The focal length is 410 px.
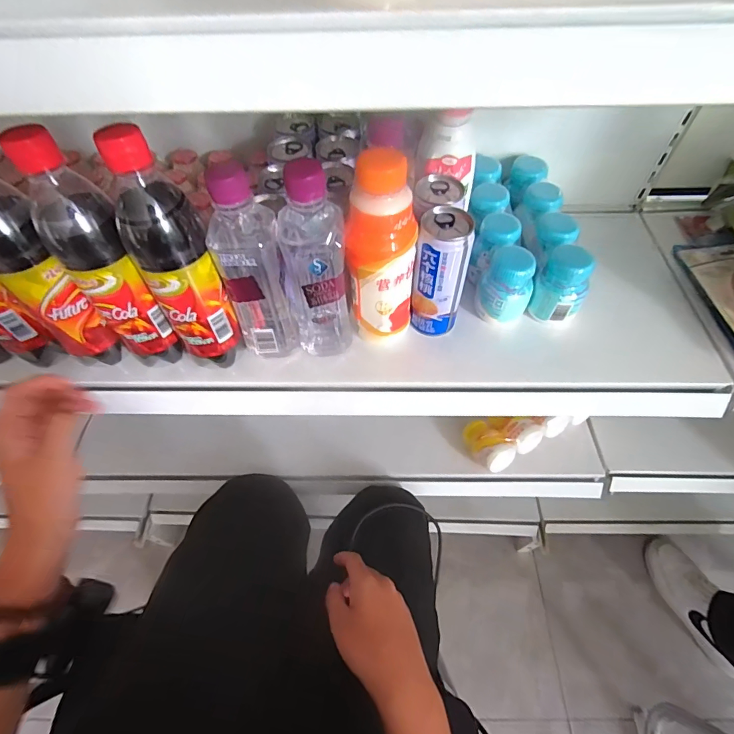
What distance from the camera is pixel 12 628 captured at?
28.8 cm

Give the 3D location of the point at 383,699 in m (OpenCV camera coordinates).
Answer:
(0.013, 0.260, 0.320)

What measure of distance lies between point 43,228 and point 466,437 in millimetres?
584

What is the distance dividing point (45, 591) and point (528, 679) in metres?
0.96

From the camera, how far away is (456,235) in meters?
0.36

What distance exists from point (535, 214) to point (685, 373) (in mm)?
253

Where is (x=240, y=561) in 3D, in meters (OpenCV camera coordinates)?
(-0.172, 0.264, 0.554)

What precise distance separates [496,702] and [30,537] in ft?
3.10

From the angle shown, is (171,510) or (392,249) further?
(171,510)

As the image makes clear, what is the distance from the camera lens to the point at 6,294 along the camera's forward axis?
0.37 metres

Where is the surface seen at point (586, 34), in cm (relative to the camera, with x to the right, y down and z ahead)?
(9.4, -14.2, 17.4)

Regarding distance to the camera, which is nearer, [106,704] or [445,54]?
[445,54]

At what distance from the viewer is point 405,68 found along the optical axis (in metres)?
0.18

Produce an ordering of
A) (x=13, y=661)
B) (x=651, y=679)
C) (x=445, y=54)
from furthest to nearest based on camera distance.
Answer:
(x=651, y=679)
(x=13, y=661)
(x=445, y=54)

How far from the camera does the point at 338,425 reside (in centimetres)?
84.3

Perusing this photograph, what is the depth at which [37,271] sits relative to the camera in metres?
0.34

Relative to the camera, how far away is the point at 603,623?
0.92 m

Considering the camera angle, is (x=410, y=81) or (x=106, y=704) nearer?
(x=410, y=81)

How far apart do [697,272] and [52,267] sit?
0.65m

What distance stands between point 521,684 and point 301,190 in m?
1.06

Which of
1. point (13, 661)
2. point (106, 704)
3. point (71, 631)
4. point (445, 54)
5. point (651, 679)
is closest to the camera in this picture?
point (445, 54)

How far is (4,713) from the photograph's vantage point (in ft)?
0.96

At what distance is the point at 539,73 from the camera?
18.1 cm
